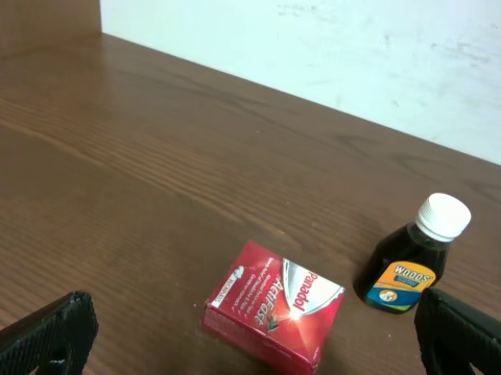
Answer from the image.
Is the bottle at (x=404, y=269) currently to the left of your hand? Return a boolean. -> False
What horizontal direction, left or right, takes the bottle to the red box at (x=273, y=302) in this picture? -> Left
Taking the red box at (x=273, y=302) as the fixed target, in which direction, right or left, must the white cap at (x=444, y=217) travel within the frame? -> Left
